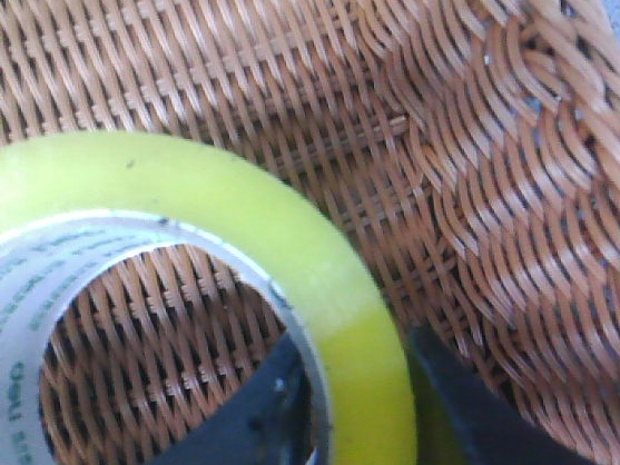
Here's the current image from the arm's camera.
Per the wrist feed, pointing the jaws at the brown wicker basket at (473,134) needs a move up.
The arm's lateral step to align the jaws with the brown wicker basket is 3.3 cm right.
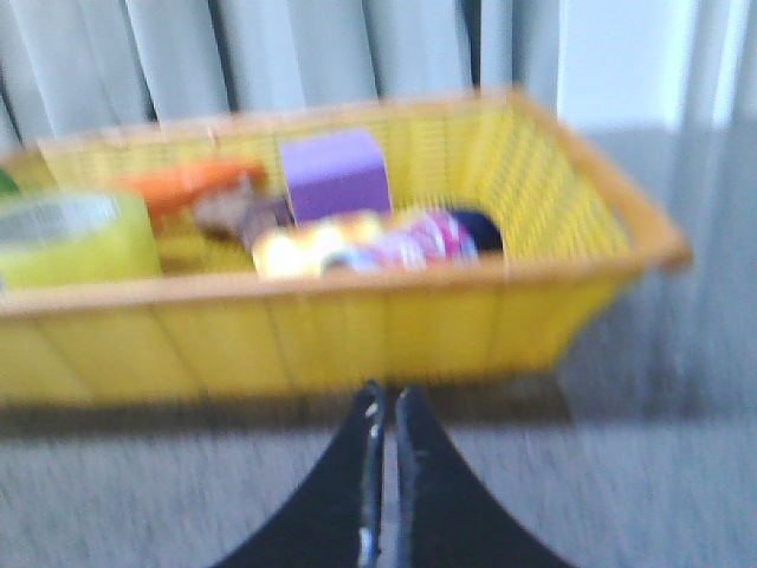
The arm's lateral step to align the jaws with the yellow basket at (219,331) is 6.0 cm left.
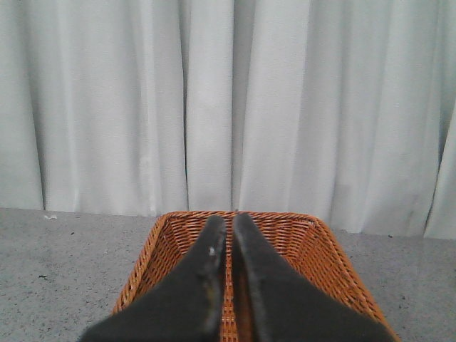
The arm's lateral step to align the jaws with the brown wicker basket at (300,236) is 11.2 cm right.
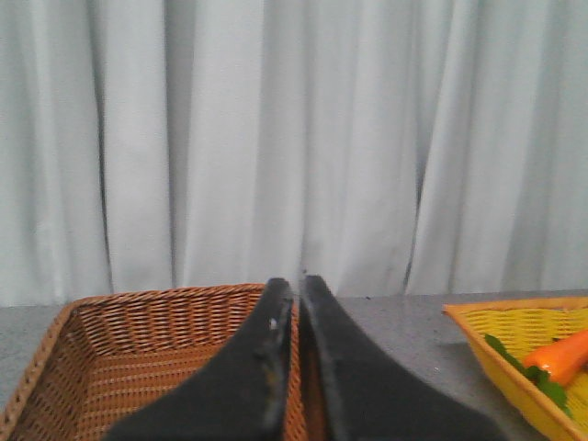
The arm's lateral step to align the jaws with the brown wicker basket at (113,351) is 19.1 cm left.
